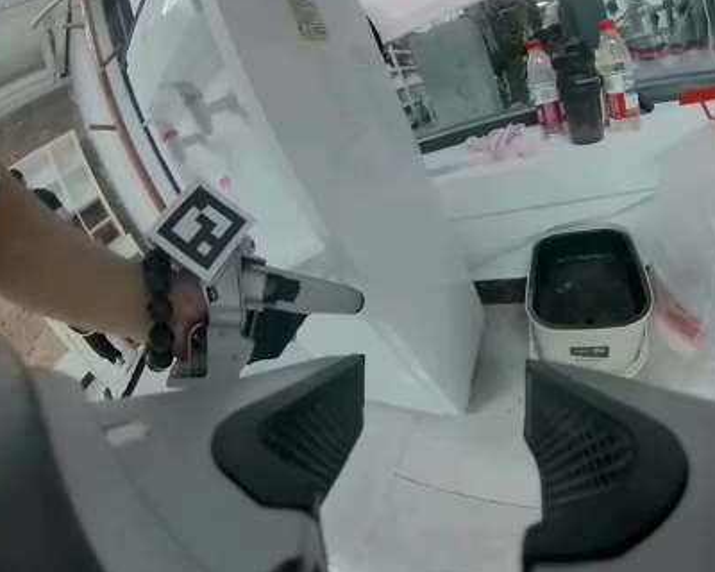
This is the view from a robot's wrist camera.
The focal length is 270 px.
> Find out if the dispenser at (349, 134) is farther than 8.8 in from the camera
yes
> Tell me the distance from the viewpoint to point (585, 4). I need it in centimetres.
23.5 cm
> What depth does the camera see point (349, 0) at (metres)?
0.293 m
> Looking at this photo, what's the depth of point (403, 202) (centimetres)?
40.6 cm
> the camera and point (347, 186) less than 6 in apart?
no
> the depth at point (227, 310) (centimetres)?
22.9 cm
